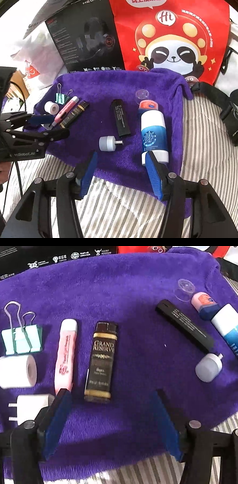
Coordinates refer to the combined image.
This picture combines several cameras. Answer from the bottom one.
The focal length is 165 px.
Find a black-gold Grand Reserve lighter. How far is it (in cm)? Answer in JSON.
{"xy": [102, 361], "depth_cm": 14.7}
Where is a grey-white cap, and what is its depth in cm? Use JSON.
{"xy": [208, 368], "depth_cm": 13.9}
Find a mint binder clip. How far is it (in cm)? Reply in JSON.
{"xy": [21, 340], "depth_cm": 14.9}
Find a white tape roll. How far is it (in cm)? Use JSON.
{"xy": [16, 371], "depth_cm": 12.1}
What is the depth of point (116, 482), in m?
0.11
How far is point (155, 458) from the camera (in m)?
0.12
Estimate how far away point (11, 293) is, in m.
0.17
